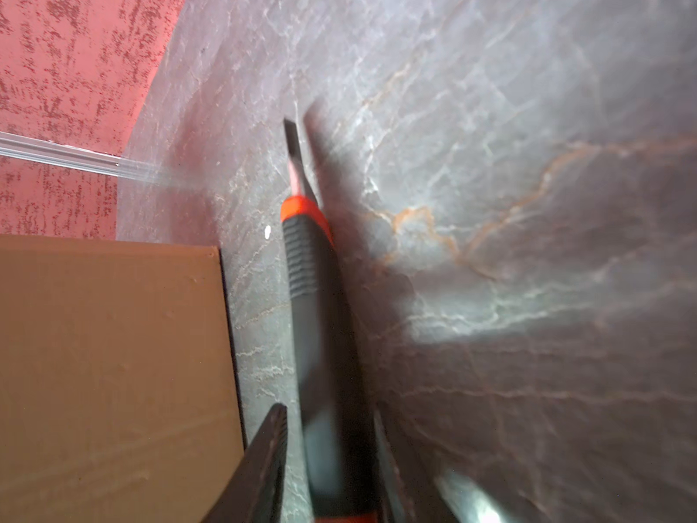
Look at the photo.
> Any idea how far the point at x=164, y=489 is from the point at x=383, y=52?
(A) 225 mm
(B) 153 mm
A
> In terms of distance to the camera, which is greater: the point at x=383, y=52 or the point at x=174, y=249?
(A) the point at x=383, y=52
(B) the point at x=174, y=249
B
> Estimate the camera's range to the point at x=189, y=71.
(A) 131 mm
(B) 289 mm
B
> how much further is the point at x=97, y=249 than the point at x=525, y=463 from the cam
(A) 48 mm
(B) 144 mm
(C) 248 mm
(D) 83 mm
D
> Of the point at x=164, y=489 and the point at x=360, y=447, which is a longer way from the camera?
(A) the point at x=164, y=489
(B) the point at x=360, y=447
A
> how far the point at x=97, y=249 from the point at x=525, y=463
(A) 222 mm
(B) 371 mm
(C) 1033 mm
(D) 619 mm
A
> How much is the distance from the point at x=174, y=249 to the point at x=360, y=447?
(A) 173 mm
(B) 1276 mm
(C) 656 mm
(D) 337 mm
A
